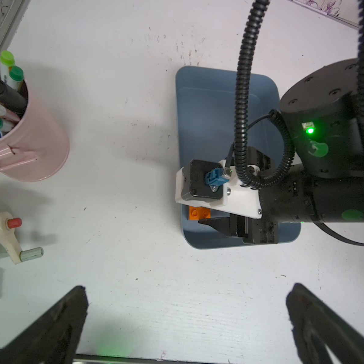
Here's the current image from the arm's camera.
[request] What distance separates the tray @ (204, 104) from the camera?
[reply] 36.8 centimetres.
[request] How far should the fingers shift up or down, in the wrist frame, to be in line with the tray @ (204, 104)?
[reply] Around 3.5 centimetres up, I think.
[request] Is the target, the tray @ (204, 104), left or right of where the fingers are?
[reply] My answer: right.
